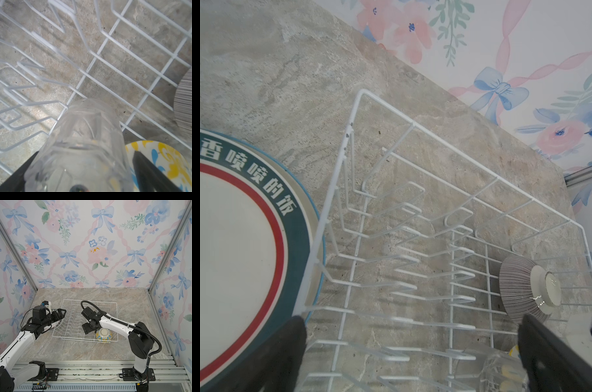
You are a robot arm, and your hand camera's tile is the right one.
[request] Tell the distance of the fingers tips to the purple-striped bowl located at [518, 284]. In cm, please. Digits only.
[reply] 31.1
